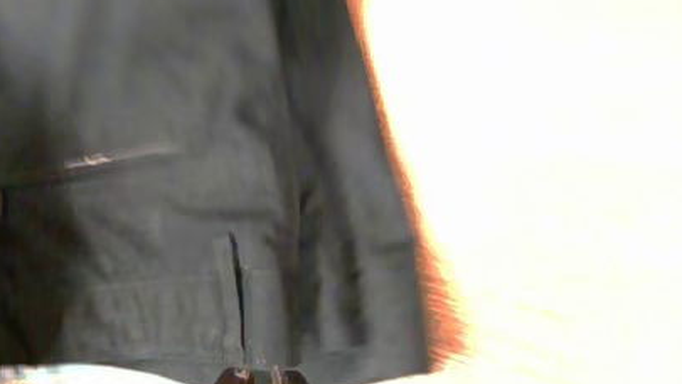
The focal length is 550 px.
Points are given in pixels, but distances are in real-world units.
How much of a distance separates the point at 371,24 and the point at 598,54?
0.256ft

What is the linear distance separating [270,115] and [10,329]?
0.184 m

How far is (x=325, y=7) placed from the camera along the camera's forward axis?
216 millimetres

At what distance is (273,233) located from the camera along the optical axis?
227mm

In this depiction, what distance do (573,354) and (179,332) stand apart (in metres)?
0.158

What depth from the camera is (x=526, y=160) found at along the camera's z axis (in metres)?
0.200

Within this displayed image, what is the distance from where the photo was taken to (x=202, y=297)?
0.237 m

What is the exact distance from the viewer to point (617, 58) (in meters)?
0.190

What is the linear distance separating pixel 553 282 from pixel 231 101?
14.1 centimetres

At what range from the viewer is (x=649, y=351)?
7.58 inches

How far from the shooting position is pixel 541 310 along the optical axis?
202mm

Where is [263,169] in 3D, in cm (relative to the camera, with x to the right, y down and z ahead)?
(-3.3, -1.0, 22.6)

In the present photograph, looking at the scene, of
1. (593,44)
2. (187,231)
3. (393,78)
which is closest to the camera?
(593,44)

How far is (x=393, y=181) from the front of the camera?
0.214m

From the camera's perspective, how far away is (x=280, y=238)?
226mm

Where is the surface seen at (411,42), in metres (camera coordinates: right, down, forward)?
(0.025, -0.056, 0.210)

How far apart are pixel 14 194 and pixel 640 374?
0.284m

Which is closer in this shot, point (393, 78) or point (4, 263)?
point (393, 78)

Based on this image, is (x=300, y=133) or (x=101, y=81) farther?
(x=101, y=81)

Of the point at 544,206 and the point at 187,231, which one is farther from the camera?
the point at 187,231

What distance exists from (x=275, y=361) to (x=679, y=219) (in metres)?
0.150

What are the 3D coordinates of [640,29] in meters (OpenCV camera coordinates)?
(0.093, -0.051, 0.187)

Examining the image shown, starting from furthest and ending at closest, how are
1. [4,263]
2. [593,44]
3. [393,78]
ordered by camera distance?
[4,263], [393,78], [593,44]
